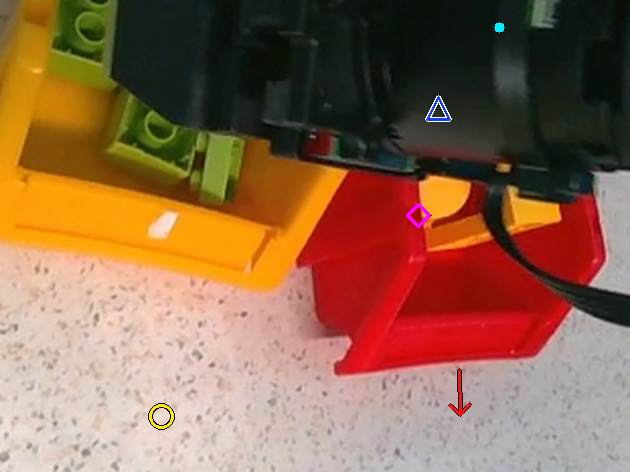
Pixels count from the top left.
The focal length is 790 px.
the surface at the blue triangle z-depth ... 17 centimetres
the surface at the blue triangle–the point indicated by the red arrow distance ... 26 centimetres
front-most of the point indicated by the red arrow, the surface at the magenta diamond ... the surface at the magenta diamond
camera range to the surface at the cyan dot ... 16 centimetres
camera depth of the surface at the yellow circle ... 31 centimetres
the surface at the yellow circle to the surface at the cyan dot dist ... 21 centimetres
